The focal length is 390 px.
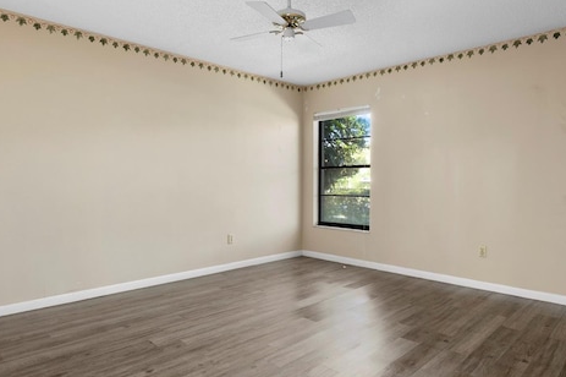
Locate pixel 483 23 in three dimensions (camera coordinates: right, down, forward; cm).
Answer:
(176, -145, 349)

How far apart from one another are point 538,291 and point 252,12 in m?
3.64

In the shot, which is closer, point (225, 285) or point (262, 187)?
point (225, 285)

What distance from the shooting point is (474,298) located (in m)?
3.80

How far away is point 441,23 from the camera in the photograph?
3478mm

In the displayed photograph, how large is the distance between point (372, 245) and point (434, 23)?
8.88 ft

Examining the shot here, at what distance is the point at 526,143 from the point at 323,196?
8.89 ft

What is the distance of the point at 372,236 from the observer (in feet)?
16.6

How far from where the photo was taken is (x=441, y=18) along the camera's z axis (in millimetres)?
3372

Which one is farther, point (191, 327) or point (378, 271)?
point (378, 271)

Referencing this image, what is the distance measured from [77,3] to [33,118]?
3.49 ft

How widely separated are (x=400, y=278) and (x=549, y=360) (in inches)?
81.8

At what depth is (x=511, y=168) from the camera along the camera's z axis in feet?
12.9

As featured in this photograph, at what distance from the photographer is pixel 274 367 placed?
94.1 inches

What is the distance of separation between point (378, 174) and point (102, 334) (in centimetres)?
356

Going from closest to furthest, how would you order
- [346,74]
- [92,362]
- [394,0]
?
1. [92,362]
2. [394,0]
3. [346,74]

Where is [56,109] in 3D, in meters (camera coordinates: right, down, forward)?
(-2.05, -0.71, 3.54)

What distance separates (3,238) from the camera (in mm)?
3240

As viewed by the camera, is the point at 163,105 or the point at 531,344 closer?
the point at 531,344

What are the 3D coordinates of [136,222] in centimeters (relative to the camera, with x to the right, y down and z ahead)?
(-153, 35, 408)

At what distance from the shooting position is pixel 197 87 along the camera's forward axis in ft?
15.1

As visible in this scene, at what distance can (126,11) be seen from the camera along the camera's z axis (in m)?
3.23

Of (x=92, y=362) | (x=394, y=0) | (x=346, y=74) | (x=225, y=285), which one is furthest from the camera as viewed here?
(x=346, y=74)
